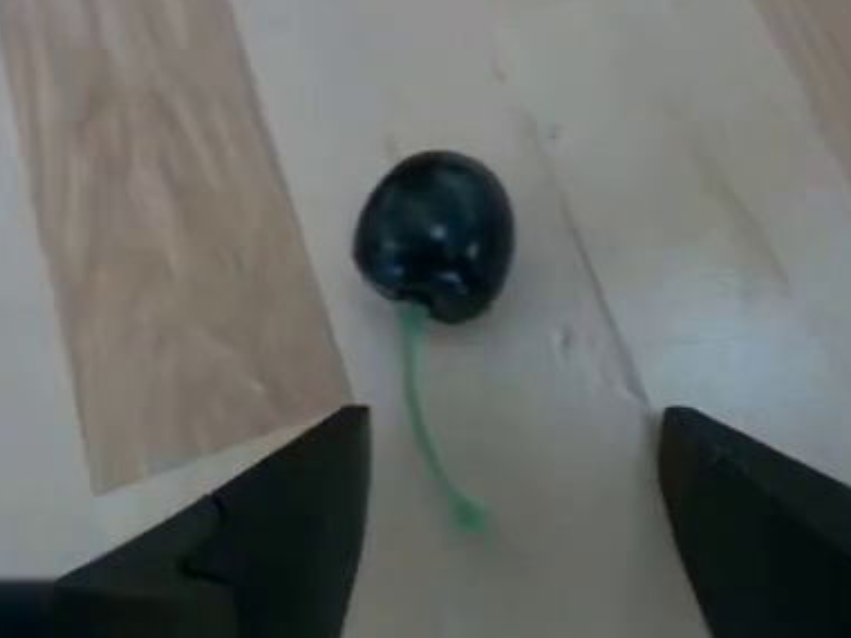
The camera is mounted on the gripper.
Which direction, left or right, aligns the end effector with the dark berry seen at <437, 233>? Left.
